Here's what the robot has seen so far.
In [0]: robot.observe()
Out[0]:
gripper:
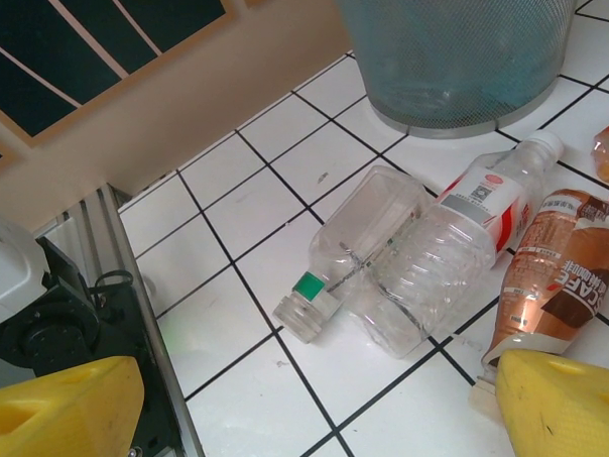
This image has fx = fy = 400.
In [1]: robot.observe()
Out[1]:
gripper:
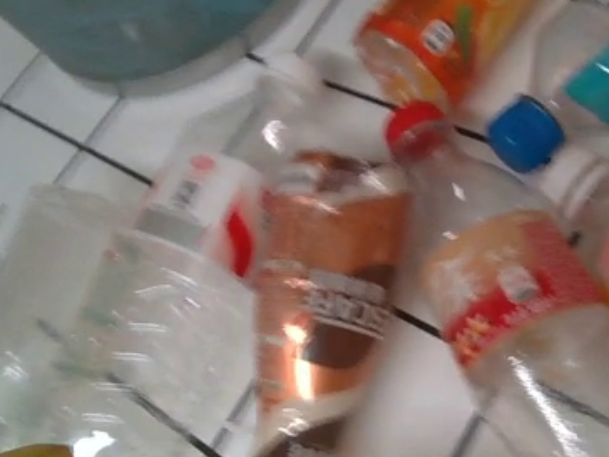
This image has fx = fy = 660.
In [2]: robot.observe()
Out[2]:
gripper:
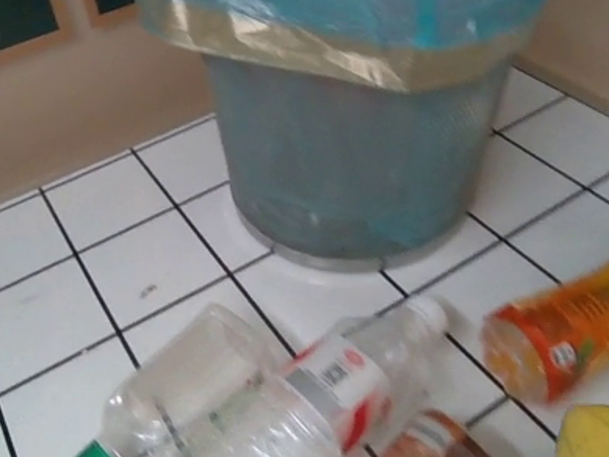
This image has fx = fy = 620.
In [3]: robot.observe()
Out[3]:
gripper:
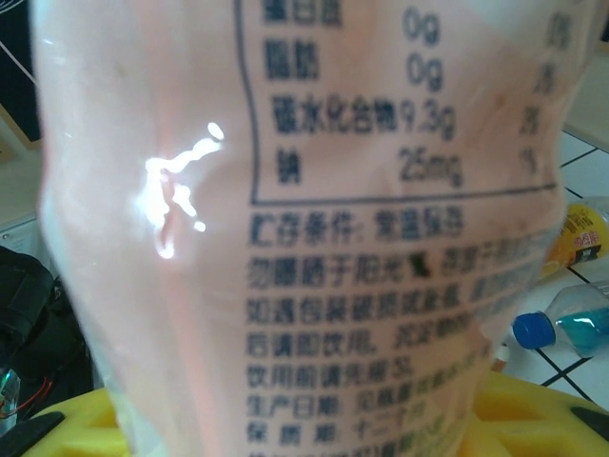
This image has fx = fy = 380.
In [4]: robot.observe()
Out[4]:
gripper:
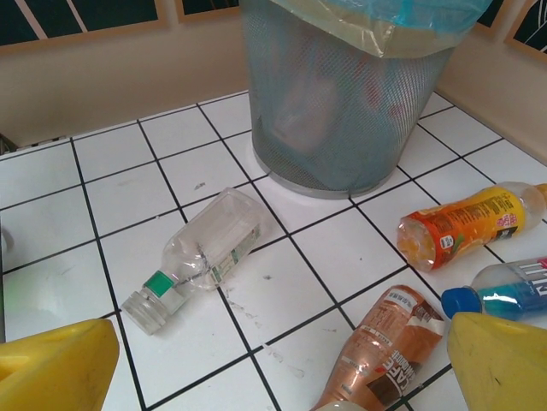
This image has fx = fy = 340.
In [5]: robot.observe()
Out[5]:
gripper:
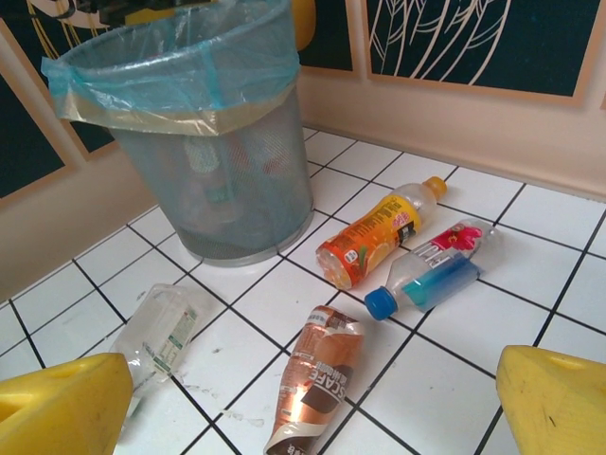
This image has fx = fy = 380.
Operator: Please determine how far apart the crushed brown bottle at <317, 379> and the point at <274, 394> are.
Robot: 0.077 m.
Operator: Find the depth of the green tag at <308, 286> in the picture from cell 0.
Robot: 0.323 m.
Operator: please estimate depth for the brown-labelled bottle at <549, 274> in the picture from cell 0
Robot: 0.253 m.
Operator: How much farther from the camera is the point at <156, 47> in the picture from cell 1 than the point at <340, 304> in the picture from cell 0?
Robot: 0.068 m.
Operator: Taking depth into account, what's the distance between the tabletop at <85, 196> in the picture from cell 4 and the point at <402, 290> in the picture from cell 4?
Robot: 0.390 m.
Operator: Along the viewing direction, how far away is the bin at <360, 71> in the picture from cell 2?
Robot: 0.336 m.
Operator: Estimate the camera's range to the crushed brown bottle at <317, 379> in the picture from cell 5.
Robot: 0.319 m.
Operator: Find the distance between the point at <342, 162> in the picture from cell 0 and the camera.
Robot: 0.456 m.
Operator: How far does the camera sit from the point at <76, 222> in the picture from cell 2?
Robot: 0.551 m.
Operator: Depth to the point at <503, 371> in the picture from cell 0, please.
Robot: 0.088 m.
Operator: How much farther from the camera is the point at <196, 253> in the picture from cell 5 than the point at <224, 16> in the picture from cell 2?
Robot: 0.193 m.
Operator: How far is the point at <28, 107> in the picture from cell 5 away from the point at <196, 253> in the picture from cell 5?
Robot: 0.347 m.
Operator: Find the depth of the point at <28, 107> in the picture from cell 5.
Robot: 0.563 m.
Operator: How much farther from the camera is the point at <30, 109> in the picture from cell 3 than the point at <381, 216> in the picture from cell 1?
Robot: 0.255 m.
